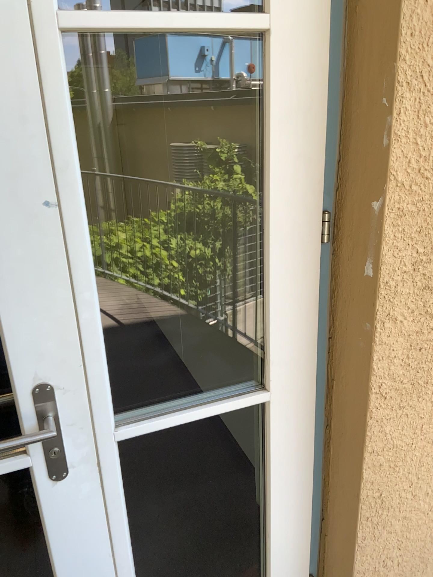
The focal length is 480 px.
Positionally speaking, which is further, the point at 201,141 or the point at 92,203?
the point at 92,203

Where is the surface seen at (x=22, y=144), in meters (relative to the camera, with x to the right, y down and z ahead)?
(-0.32, -0.23, 0.79)

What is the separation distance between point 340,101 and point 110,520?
104 centimetres

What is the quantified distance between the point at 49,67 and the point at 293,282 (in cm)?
63

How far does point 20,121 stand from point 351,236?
26.2 inches

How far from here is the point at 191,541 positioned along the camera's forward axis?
1.84 meters

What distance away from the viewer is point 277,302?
41.7 inches

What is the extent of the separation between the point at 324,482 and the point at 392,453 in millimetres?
225

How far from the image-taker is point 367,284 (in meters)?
0.99

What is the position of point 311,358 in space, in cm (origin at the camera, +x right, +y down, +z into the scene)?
(23, 18, 115)

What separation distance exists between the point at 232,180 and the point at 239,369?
0.88 m

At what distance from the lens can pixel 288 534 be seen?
1320mm

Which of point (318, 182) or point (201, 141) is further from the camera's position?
point (201, 141)

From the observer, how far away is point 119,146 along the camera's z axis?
3863mm

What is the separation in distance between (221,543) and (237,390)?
1014 mm

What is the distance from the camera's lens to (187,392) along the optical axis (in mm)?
2934

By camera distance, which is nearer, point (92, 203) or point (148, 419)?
point (148, 419)

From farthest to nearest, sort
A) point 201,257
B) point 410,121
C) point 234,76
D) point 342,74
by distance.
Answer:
point 201,257 → point 234,76 → point 342,74 → point 410,121

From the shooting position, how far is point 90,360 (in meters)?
0.96

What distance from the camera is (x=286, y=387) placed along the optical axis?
1145 millimetres

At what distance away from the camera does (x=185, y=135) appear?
2332 mm

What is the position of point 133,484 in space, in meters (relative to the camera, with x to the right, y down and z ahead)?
(-0.37, 0.90, 2.13)

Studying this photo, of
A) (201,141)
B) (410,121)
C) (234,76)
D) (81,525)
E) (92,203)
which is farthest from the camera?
(92,203)
